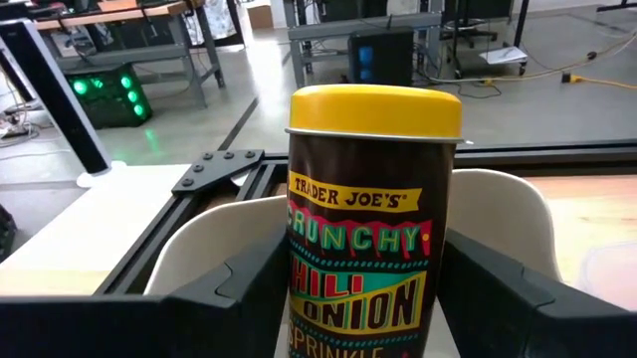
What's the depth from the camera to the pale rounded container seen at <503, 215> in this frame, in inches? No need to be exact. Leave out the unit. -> 5
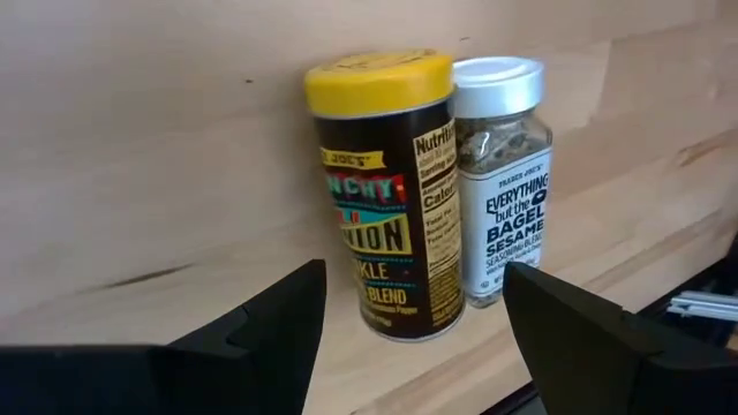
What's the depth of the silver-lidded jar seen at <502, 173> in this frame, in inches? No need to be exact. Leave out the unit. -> 6
